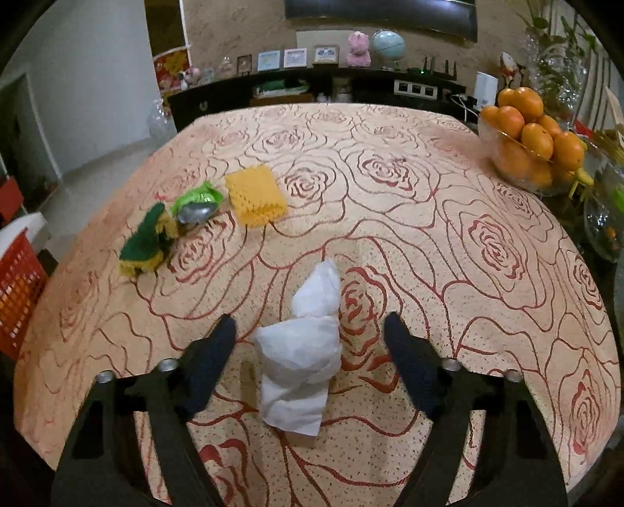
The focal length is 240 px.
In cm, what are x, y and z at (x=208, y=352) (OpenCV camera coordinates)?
(-3.7, 3.5, 7.9)

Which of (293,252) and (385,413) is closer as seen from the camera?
(385,413)

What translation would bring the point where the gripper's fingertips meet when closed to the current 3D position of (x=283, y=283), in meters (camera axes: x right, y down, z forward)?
(-0.018, -0.019, 0.027)

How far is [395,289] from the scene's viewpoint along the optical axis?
0.485 feet

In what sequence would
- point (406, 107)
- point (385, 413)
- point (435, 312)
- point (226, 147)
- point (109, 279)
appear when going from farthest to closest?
point (406, 107) > point (226, 147) > point (109, 279) > point (435, 312) > point (385, 413)

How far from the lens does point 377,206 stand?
205mm

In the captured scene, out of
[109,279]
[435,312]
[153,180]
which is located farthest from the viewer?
[153,180]

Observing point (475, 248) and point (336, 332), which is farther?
point (475, 248)

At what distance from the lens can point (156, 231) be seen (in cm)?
15.7

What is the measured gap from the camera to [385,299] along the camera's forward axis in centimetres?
14.4

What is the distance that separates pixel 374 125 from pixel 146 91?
2.111 meters

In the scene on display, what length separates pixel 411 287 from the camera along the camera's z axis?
14.8 cm

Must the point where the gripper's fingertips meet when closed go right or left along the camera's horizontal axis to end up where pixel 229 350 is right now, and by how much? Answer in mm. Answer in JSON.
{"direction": "left", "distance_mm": 36}

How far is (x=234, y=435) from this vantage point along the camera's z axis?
0.094 meters

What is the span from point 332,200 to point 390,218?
55 millimetres

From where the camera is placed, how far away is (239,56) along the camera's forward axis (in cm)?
95.2

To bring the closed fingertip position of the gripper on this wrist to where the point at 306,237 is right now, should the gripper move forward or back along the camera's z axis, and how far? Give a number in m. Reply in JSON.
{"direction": "forward", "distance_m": 0.054}

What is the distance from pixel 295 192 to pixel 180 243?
0.116 meters

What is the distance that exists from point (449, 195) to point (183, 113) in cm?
149.7

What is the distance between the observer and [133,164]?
1450 millimetres

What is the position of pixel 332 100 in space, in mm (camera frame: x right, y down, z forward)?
(140, -945, 1224)

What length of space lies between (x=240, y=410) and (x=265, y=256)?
106mm

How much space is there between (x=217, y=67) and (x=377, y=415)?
1621mm

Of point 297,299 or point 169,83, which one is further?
point 169,83

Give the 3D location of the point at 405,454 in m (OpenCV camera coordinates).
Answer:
(0.047, 0.097, 0.081)

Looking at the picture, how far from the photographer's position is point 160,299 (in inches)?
5.95

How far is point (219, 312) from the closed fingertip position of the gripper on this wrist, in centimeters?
6.0
